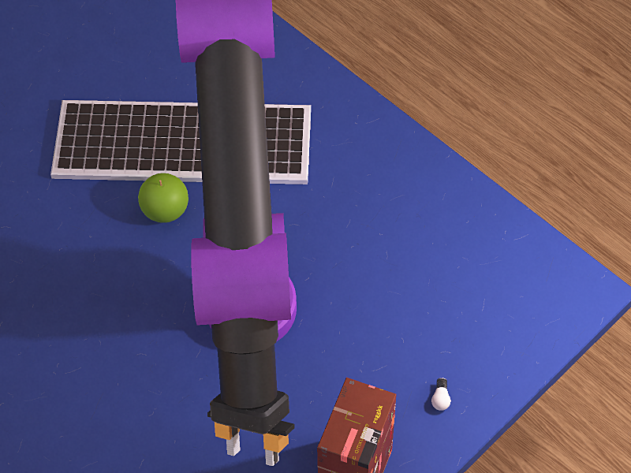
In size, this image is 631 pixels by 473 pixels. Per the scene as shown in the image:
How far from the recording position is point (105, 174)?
2.095m

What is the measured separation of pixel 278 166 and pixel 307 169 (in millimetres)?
40

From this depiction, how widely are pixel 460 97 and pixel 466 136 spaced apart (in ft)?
0.329

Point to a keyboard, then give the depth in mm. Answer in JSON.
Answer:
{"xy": [164, 141], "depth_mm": 2120}

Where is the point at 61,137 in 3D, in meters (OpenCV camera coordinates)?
(-0.359, -0.140, 2.129)

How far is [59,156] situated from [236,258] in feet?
2.113

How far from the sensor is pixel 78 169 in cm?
210.0

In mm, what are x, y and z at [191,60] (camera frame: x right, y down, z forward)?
(-130, -185, 1583)

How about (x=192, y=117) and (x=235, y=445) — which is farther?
(x=192, y=117)

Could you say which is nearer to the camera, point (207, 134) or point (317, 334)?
point (207, 134)

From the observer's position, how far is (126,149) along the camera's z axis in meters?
2.117

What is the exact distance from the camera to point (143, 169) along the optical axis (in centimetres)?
209.5

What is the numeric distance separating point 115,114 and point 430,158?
45.2 cm

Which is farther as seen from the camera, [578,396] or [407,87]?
[407,87]

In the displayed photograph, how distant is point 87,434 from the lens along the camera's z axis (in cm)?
190.1

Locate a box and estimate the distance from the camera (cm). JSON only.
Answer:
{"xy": [358, 430], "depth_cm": 172.4}

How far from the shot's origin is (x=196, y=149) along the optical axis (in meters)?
2.115

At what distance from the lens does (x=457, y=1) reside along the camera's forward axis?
3238mm

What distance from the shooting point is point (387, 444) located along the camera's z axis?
1.819 metres
